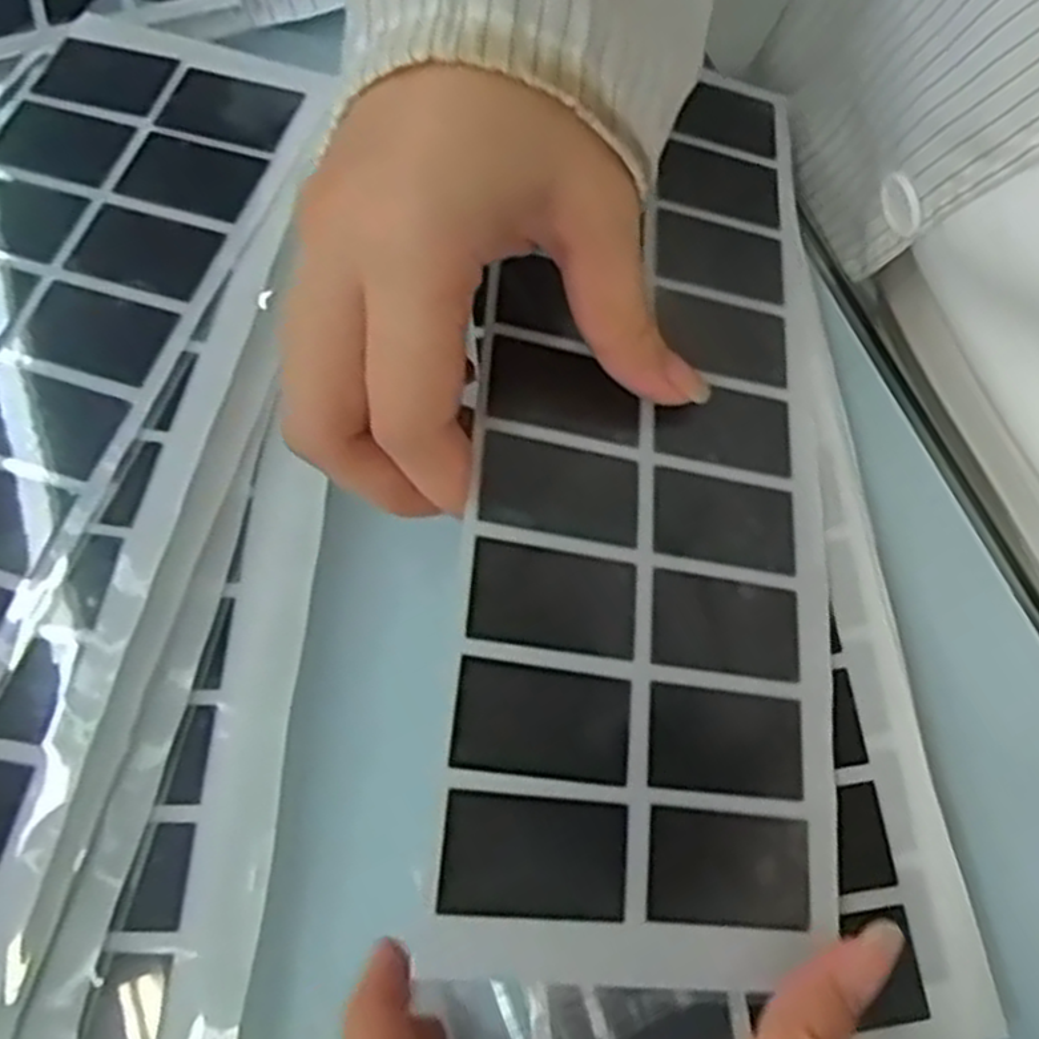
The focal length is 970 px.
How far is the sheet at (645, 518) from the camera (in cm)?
25.8
